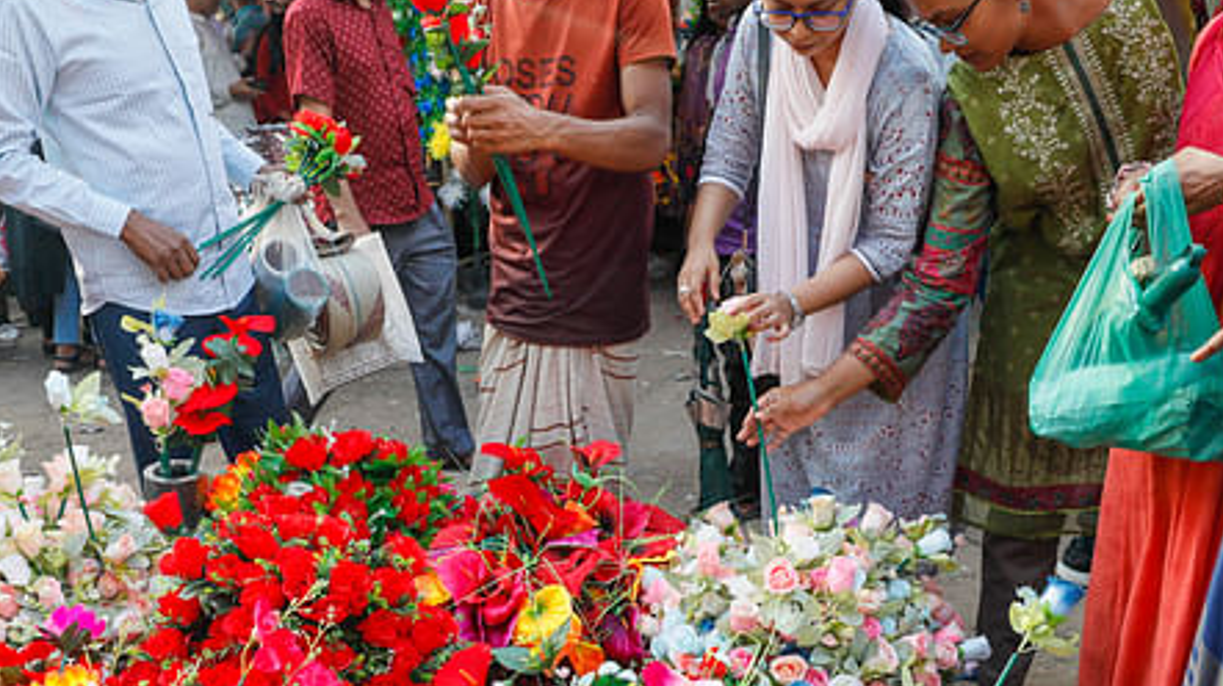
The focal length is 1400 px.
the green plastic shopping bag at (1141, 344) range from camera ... 166.4 cm.
